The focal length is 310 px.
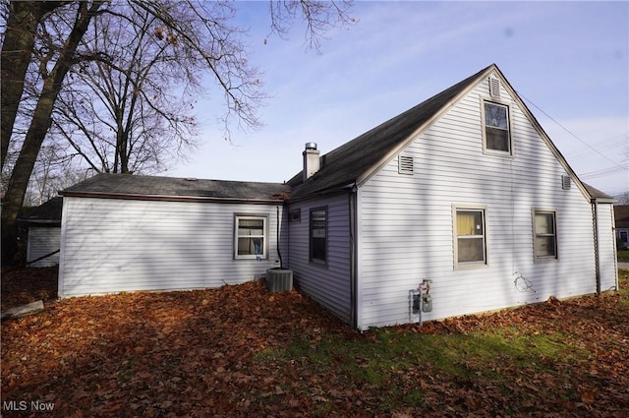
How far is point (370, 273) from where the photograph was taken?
769 cm

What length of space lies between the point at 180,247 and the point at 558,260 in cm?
1326

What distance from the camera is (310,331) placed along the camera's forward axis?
291 inches

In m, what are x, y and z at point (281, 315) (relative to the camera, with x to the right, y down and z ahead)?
(-0.90, 2.92, 8.55)

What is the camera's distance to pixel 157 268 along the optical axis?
11055 millimetres

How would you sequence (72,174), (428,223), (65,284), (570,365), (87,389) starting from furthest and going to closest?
1. (72,174)
2. (65,284)
3. (428,223)
4. (570,365)
5. (87,389)

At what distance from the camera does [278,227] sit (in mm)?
12375

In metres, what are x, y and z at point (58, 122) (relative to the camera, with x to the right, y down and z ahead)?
(-18.53, -6.26, 22.53)

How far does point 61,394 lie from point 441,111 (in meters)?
10.2

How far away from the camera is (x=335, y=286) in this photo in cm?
845

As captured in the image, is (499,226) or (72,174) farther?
(72,174)

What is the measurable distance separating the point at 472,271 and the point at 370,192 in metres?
4.07

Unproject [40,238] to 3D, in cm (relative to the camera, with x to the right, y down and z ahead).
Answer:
(-1515, 163, 1723)

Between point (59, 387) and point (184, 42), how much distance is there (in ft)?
29.9

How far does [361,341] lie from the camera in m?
6.89

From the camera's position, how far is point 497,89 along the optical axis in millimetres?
9953

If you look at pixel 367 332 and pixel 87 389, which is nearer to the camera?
pixel 87 389

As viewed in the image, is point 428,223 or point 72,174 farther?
point 72,174

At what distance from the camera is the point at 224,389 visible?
4773 millimetres

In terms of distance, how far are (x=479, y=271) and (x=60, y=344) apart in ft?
34.4

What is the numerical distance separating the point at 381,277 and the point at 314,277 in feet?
8.61

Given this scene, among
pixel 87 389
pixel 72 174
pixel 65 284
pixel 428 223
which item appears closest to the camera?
pixel 87 389

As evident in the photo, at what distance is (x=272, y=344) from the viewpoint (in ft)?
21.8
